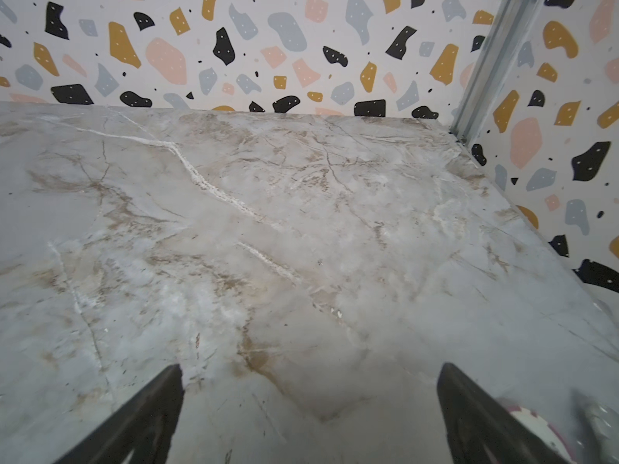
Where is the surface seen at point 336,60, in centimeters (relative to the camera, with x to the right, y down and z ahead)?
(4.3, -25.4, 41.0)

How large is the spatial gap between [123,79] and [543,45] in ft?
1.997

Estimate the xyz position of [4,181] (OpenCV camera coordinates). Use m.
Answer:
(-0.322, -0.050, 0.276)

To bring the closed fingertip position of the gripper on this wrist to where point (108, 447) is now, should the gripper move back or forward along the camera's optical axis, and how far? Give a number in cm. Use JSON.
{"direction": "back", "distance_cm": 3.3}

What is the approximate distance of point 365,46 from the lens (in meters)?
0.400

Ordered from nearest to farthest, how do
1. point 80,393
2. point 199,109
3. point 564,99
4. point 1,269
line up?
point 80,393 → point 1,269 → point 564,99 → point 199,109

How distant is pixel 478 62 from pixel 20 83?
2.380 ft

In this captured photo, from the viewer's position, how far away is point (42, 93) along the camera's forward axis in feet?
1.387

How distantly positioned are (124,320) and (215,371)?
0.076m

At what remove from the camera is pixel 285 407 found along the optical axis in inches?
5.95

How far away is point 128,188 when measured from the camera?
0.279 m

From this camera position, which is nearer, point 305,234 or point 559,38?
point 305,234

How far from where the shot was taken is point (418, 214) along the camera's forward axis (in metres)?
0.276

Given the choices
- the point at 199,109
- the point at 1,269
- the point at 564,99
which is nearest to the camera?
the point at 1,269

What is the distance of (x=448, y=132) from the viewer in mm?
417

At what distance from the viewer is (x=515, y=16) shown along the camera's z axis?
358 mm

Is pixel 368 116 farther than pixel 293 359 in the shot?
Yes

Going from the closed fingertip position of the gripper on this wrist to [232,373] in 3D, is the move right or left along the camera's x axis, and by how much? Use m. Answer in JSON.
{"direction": "left", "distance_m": 0.047}

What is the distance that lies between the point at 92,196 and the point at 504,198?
1.479ft

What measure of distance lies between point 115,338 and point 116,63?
420mm

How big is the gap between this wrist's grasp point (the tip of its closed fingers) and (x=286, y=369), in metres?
0.078

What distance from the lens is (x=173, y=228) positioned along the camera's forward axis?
242 millimetres

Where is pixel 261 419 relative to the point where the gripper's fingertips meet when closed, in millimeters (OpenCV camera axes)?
(-26, 49, 52)

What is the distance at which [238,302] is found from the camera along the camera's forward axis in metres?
0.194

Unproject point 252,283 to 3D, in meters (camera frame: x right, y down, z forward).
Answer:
(-0.045, 0.038, 0.207)

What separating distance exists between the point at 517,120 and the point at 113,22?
0.596 meters

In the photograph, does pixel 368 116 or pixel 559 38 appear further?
pixel 368 116
